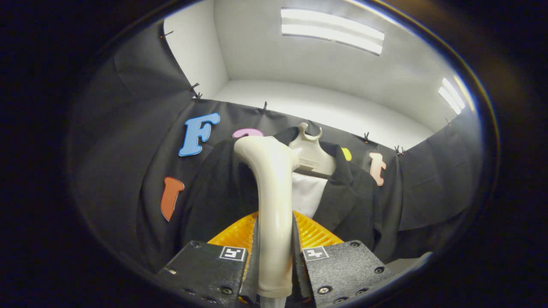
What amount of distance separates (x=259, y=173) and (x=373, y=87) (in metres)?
2.258

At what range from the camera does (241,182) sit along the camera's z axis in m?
0.209

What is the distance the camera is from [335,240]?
2.99 inches

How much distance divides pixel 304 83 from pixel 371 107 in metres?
1.126

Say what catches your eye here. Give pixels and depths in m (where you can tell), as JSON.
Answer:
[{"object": "hanger", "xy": [310, 156]}, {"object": "steamer handle", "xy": [274, 214], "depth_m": 0.108}]

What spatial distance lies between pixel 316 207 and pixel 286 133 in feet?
0.620

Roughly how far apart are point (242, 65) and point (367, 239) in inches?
98.56

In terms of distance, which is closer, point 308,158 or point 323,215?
point 323,215

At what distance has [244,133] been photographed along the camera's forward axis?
0.798 m

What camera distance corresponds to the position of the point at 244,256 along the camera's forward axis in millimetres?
55

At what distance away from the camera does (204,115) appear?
0.849m

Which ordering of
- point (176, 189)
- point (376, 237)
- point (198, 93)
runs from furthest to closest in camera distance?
point (198, 93)
point (176, 189)
point (376, 237)

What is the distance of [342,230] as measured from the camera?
187 mm

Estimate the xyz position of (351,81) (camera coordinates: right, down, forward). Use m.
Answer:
(1.067, -1.243, 1.486)

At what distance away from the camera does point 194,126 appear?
782 millimetres

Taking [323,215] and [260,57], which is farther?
[260,57]

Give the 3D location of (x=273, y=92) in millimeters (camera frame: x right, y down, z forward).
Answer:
(-64, -1023, 1726)

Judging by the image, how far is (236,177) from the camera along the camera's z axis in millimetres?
212
